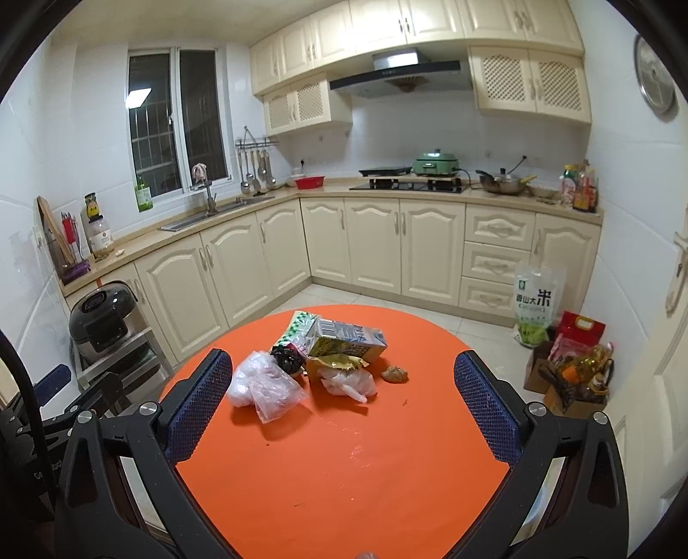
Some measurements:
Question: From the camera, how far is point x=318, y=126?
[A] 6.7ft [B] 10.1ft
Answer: A

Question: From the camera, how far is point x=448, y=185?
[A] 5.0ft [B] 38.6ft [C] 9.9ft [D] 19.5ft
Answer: A

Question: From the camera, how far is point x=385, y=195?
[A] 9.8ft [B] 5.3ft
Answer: B

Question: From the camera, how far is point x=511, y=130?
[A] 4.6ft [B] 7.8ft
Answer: A

